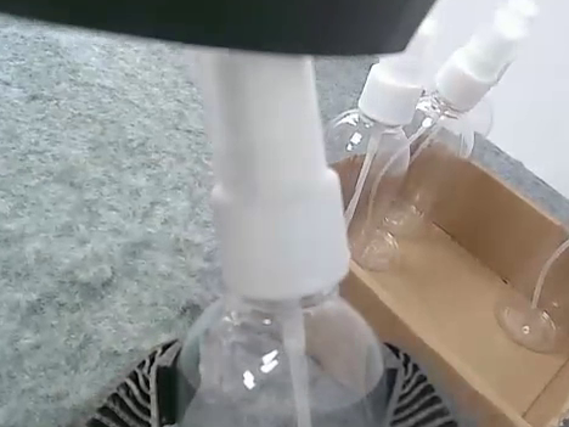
> Based on this photo, what's the distance between the spot at 119,265 and the spot at 502,383?
a. 7.4 cm b. 12.3 cm c. 20.3 cm d. 33.7 cm
c
> Does the spot at 28,307 lie farther from the camera than the spot at 63,419?
a. Yes b. No
a
> Compute the depth of the spot at 128,355 in camera coordinates.
a. 23.2 cm b. 34.5 cm
a
> The spot at 170,185 and the spot at 28,307: distance?
a. 3.2 cm b. 5.9 cm c. 20.8 cm d. 11.1 cm
d
